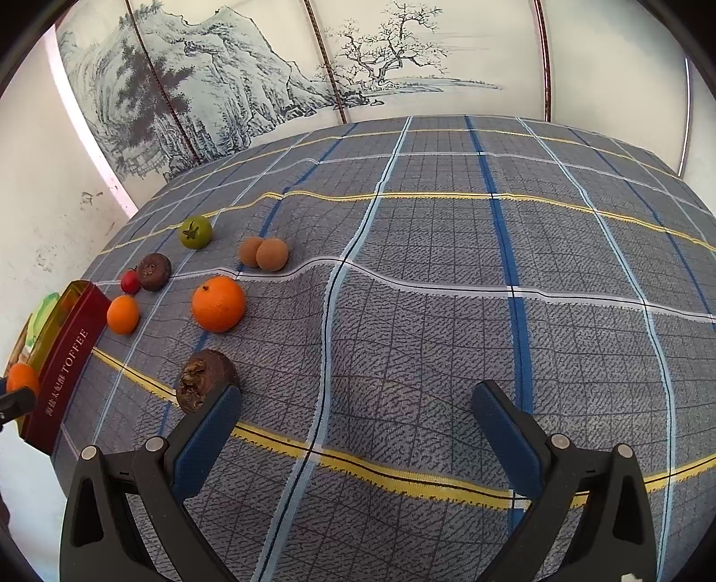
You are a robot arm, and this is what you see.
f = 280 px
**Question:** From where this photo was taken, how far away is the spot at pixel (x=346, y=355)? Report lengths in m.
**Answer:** 0.124 m

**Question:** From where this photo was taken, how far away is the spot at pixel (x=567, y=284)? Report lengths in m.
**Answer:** 0.132 m

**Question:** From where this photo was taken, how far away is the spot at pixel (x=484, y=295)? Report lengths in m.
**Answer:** 0.143 m

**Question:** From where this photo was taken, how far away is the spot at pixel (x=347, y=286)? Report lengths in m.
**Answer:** 0.148 m

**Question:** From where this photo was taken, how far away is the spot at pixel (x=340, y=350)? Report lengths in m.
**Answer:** 0.127 m

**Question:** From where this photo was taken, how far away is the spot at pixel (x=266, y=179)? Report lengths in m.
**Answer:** 0.348 m

